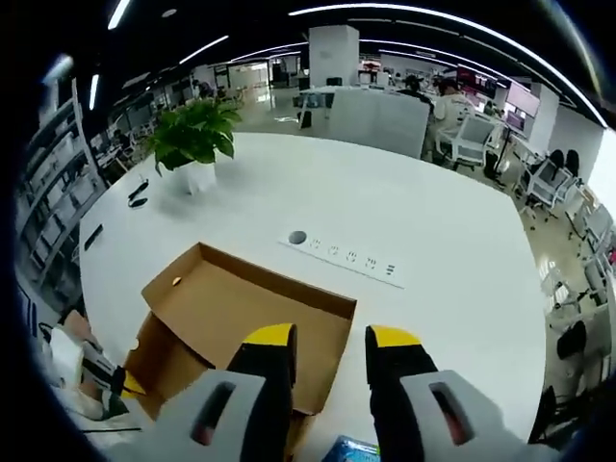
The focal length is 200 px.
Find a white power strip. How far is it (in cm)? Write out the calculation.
Location: (369, 264)
Edges: (286, 234), (401, 275)
Size in the image = √((401 − 286)² + (275 − 234)²) = 122 px
Actual size ≈ 26.6 cm
Depth = focal length × actual size ÷ size in the image = 200 × 26.6 ÷ 122 = 43.6 cm
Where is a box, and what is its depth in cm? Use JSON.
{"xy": [225, 297], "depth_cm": 27.7}
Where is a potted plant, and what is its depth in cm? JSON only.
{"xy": [191, 132], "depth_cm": 43.8}
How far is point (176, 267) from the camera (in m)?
0.28
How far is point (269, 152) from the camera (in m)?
0.79
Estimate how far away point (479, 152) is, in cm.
158.5
